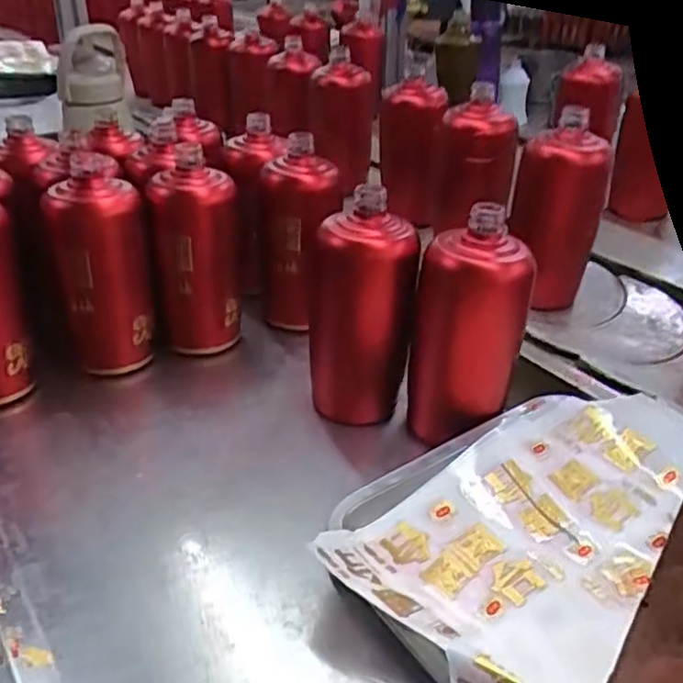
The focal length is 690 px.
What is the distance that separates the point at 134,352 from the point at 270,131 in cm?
28.7

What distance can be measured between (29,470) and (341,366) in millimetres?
255

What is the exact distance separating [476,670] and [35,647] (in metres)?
0.245

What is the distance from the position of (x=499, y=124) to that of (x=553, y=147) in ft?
0.387

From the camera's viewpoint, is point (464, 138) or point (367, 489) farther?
point (464, 138)

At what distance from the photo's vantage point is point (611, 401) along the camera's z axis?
567mm

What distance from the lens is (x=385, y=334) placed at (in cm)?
55.9

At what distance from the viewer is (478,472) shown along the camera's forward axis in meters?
0.498

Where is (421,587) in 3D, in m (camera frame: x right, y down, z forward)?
(0.049, 0.151, 0.420)

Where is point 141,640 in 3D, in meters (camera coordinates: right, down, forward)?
(-0.115, 0.173, 0.396)

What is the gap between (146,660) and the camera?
0.385 meters

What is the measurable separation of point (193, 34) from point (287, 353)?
994 mm

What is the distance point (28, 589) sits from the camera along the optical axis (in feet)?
1.386

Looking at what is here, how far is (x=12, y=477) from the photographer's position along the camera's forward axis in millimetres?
510

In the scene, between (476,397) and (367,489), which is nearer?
(367,489)

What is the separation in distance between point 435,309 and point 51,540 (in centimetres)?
31.7

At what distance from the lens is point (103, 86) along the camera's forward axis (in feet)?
3.451

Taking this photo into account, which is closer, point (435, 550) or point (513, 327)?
point (435, 550)

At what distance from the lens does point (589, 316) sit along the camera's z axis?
71.3 cm

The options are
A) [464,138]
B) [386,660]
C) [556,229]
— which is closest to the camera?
[386,660]

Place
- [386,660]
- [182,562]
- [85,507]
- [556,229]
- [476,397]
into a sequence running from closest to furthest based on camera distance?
1. [386,660]
2. [182,562]
3. [85,507]
4. [476,397]
5. [556,229]

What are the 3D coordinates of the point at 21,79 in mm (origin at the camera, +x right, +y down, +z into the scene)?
(-673, -551, 1443)

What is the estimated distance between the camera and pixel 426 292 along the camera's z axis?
528 mm
